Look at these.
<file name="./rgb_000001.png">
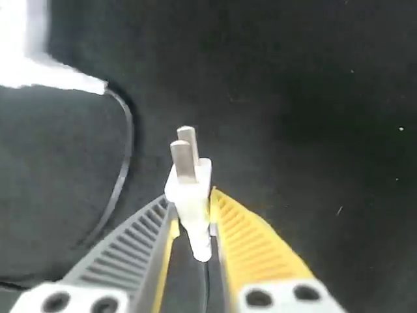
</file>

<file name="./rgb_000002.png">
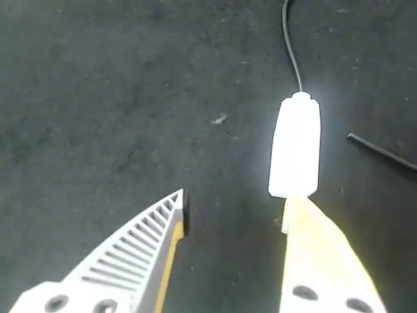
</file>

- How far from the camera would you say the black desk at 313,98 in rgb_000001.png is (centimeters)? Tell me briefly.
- The black desk at 313,98 in rgb_000001.png sits about 15.2 cm away.
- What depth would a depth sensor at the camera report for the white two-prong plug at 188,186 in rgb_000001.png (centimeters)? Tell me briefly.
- About 11.2 cm from the camera.
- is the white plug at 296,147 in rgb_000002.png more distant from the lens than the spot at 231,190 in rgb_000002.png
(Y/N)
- N.
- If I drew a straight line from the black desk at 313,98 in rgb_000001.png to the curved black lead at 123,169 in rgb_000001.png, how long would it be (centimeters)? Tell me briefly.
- The distance is about 11.2 cm.
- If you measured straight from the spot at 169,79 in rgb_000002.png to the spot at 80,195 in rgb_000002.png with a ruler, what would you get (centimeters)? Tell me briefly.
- 8.7 cm or so.
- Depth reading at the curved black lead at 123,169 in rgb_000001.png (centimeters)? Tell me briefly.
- 17.6 cm.
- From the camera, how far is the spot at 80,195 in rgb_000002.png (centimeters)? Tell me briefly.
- About 17.4 cm.
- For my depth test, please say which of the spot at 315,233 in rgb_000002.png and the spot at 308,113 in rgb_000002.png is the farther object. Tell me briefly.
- My answer is the spot at 308,113 in rgb_000002.png.
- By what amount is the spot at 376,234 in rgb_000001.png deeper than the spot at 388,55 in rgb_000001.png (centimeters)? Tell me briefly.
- The spot at 376,234 in rgb_000001.png is 2.3 cm farther back.
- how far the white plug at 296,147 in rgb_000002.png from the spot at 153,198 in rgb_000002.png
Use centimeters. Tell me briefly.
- Estimated: 8.3 cm.
